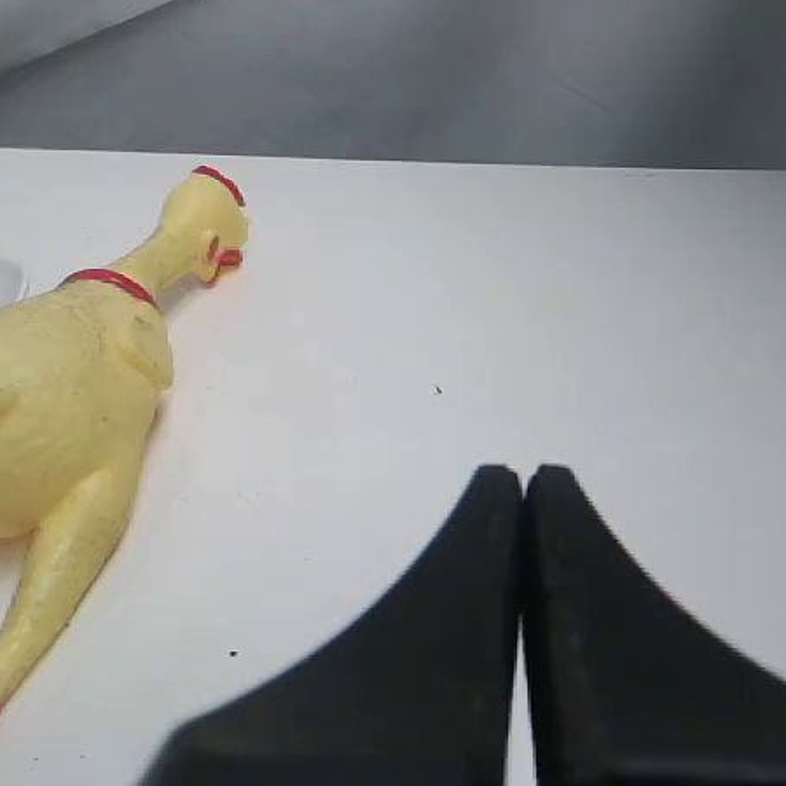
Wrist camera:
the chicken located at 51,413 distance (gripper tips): 25.9 cm
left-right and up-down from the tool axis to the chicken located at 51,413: left 16.7 cm, down 6.4 cm
